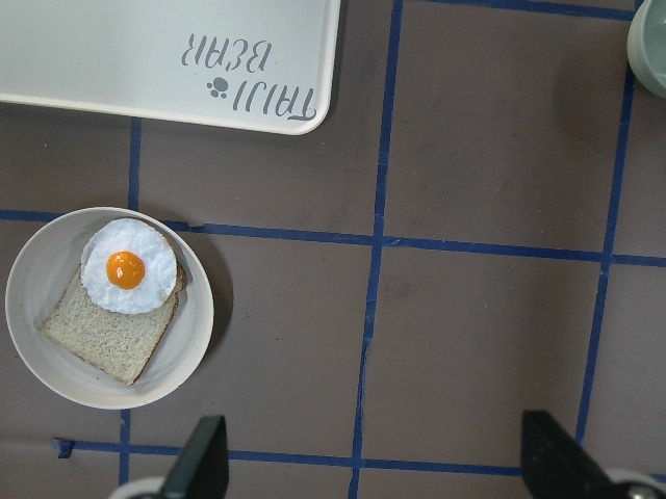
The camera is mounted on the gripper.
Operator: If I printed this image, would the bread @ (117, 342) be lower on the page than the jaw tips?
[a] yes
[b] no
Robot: [b]
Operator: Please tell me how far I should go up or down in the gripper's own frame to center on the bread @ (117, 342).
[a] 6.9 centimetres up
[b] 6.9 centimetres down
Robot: [b]
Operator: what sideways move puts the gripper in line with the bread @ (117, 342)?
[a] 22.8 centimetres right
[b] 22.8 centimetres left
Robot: [b]
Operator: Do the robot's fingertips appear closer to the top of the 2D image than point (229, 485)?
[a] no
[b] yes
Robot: [b]
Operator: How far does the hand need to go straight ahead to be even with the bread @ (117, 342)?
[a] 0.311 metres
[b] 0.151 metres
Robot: [a]
